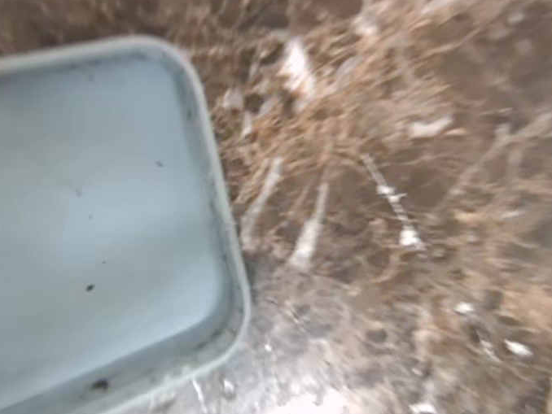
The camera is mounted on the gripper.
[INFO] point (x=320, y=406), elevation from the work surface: 0.0 cm.
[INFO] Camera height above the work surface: 13.6 cm.
